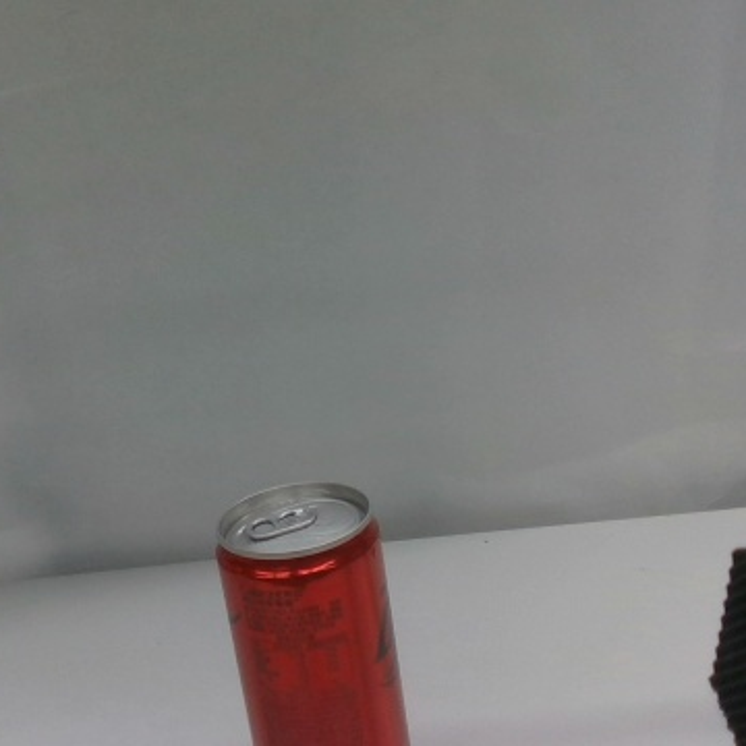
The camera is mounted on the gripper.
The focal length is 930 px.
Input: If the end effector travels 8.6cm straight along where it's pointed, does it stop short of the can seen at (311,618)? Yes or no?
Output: Yes.
